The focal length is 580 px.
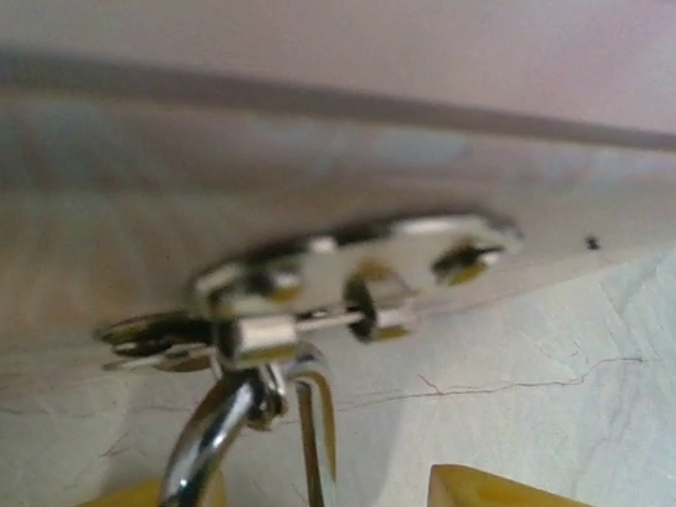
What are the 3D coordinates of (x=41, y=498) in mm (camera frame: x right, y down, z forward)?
(-45, 37, 84)

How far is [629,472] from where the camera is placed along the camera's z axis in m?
0.17

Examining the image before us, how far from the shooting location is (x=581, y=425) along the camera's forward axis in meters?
0.16

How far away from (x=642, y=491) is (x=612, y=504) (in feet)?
0.06

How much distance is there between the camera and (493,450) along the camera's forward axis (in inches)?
5.55

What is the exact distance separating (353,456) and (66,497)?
0.06 m

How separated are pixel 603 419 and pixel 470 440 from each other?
5.8cm

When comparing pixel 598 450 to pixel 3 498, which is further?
pixel 598 450

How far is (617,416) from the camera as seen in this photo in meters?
0.18

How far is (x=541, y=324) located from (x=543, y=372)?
0.01 meters

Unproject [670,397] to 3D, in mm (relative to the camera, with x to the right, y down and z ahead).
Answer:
(115, 50, 198)

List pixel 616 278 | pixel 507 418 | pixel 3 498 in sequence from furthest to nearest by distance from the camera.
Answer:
1. pixel 616 278
2. pixel 507 418
3. pixel 3 498

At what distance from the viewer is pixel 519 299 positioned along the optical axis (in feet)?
0.55

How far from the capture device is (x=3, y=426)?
8.4cm

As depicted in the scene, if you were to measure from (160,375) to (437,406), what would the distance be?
2.62 inches

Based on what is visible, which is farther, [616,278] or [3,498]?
[616,278]

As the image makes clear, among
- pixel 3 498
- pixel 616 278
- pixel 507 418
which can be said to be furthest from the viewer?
pixel 616 278

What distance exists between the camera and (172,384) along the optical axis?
10.1 cm

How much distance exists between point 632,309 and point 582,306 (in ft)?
0.10

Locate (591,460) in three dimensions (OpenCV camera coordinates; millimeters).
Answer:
(72, 59, 162)

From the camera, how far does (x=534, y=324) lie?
0.17 m

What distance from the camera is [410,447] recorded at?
12.7 cm

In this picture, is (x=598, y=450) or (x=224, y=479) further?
(x=598, y=450)
